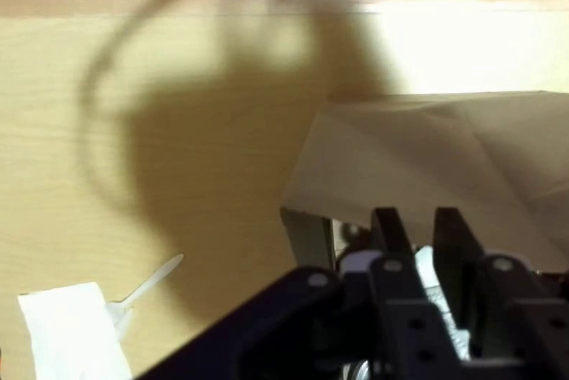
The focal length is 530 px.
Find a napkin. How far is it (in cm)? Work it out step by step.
Location: (72, 346)
Opposite edges: (34, 359), (118, 341)
Span in the image = sqrt((118 - 34)^2 + (359 - 341)^2) = 86 px
True span ≈ 11.2 cm
Depth = focal length * true span / span in the image = 530 * 11.2 / 86 = 69.0 cm
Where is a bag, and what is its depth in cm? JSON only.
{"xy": [554, 165], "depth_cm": 27.3}
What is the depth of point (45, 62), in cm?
54.6
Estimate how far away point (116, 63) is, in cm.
54.3
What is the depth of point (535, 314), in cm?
10.3
